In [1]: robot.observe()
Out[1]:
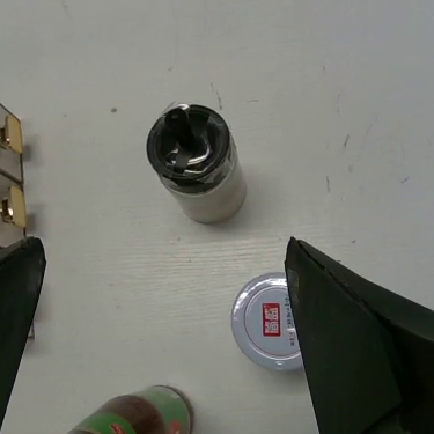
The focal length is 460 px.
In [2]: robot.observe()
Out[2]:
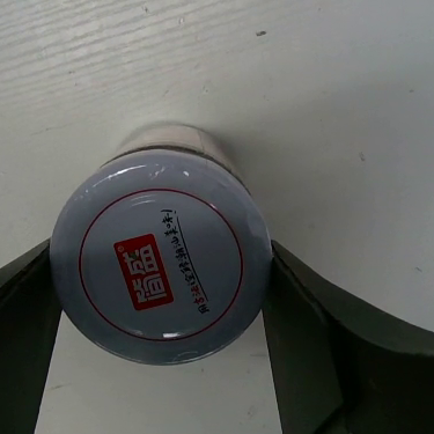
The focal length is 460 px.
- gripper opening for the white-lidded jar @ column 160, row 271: 6 cm
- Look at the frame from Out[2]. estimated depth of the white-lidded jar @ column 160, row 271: 12 cm
